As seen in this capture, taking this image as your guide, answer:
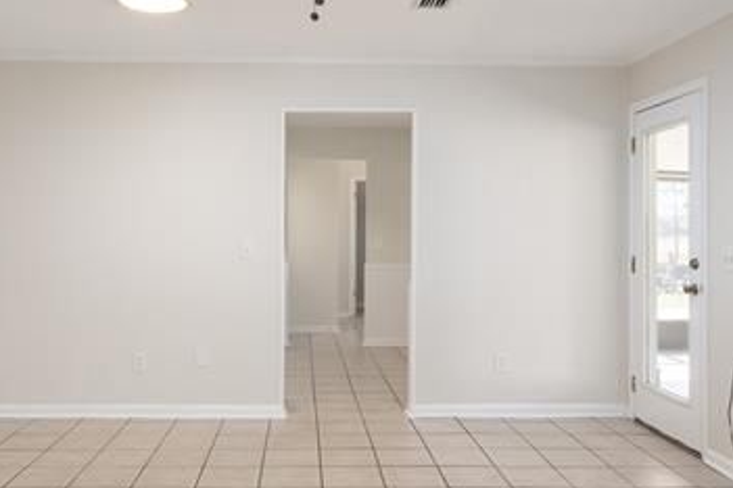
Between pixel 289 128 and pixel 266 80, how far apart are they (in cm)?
259

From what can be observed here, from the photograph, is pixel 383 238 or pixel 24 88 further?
pixel 383 238

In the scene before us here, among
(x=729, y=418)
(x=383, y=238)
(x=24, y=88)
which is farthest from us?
(x=383, y=238)

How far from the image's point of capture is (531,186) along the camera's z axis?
4744mm

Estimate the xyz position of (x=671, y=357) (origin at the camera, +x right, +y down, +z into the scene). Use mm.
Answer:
(1840, 682, 4388)

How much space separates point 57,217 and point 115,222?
15.2 inches

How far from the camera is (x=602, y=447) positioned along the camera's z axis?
13.6 ft

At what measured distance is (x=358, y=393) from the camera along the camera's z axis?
542 centimetres

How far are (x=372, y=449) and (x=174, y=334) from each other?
5.00ft

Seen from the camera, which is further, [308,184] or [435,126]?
[308,184]

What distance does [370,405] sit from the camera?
16.5 ft

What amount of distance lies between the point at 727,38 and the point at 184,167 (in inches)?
127

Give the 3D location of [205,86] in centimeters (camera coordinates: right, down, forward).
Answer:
(-109, -106, 448)

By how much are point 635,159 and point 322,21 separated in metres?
2.34

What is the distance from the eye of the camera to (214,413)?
14.9ft

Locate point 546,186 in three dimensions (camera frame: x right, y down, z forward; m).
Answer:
(1.20, -0.40, 4.75)

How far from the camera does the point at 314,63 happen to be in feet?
14.9

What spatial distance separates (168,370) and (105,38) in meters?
2.16

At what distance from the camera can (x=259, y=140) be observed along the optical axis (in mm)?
4530

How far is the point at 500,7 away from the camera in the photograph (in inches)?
139

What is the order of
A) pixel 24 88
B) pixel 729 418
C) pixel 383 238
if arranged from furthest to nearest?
pixel 383 238 > pixel 24 88 > pixel 729 418

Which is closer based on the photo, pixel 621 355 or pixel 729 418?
pixel 729 418

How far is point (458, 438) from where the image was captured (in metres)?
4.28
